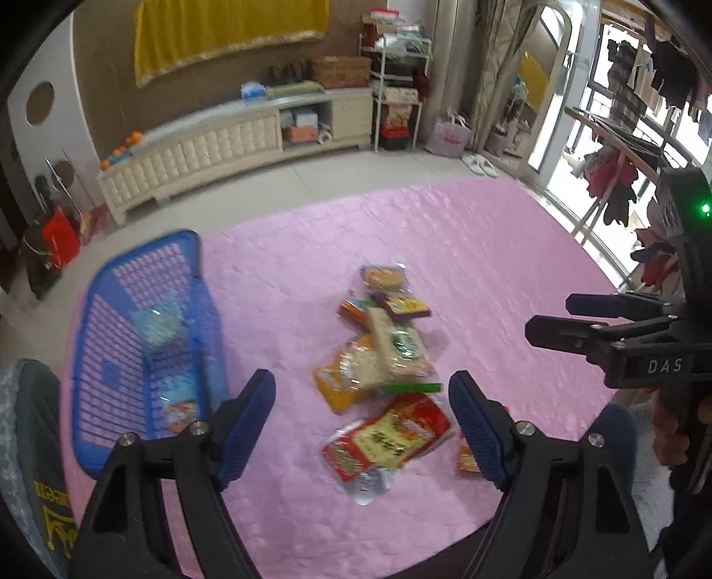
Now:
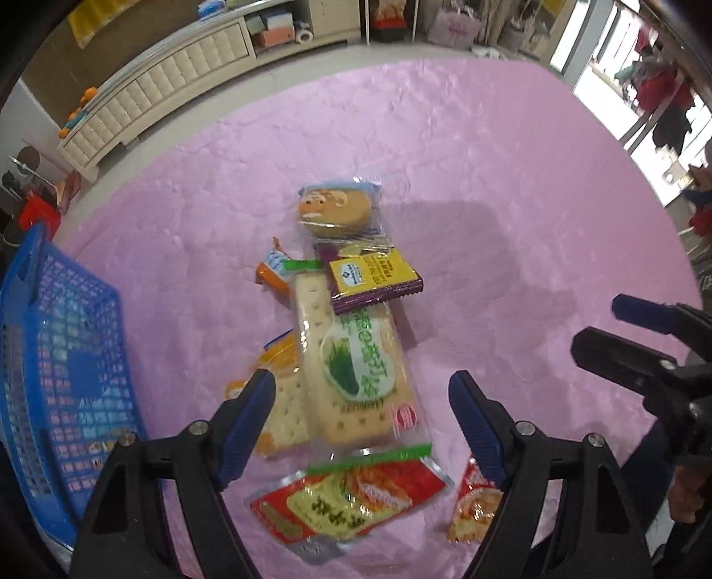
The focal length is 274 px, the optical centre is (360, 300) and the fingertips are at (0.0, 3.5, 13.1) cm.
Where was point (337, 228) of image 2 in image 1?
[389, 286]
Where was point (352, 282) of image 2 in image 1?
[399, 309]
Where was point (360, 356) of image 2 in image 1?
[405, 340]
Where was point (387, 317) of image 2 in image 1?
[415, 328]
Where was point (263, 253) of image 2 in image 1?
[339, 297]
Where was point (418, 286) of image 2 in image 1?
[429, 313]
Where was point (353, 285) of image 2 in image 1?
[400, 311]
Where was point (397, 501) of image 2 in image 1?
[425, 432]
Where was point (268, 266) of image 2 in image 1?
[350, 303]
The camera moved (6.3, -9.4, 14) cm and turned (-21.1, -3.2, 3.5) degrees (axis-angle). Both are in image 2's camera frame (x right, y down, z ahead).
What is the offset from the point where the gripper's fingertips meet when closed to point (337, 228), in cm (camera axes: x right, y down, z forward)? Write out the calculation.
Match in image 1: (389, 286)
Lens distortion: small
With the camera's turn undone = (389, 286) rotated by (21.1, 3.2, -3.5) degrees = (404, 175)
Disparity in x = 404 - 337 = 67 px
Pixels from centre = 404 - 360 = 44 px
Depth = (focal length * move right - pixels from centre * move ahead) / disparity = (274 * 6.3 - 44 * 14) / 67 = (1726.2 - 616) / 67 = 1110.2 / 67 = 16.6 cm
Right of the camera = (x - centre x) * depth / focal length = (337 - 360) * 16.6 / 274 = -1.4 cm
Down from the camera = (y - centre y) * depth / focal length = (228 - 300) * 16.6 / 274 = -4.4 cm
Offset = (right, down, depth) - fingertips = (-1.4, -4.4, 16.6) - (0.0, 3.5, 13.1) = (-1.4, -7.9, 3.5) cm
Is that point where the fingertips would close? no
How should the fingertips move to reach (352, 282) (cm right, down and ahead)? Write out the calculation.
Match in image 1: (399, 309)
Lens distortion: small
With the camera's turn undone = (399, 309) rotated by (21.1, 3.2, -3.5) degrees = (415, 201)
Disparity in y = 201 - 282 = -81 px
Pixels from centre = 201 - 300 = -99 px
Depth = (focal length * move down - pixels from centre * move ahead) / disparity = (274 * (-9.4) - (-99) * 14) / (-81) = (-2575.6 - (-1386)) / (-81) = -1189.6 / (-81) = 14.7 cm
Right of the camera = (x - centre x) * depth / focal length = (352 - 360) * 14.7 / 274 = -0.4 cm
Down from the camera = (y - centre y) * depth / focal length = (282 - 300) * 14.7 / 274 = -1.0 cm
Offset = (right, down, depth) - fingertips = (-0.4, -1.0, 14.7) - (0.0, 3.5, 13.1) = (-0.4, -4.5, 1.6) cm
Is that point where the fingertips would close? no
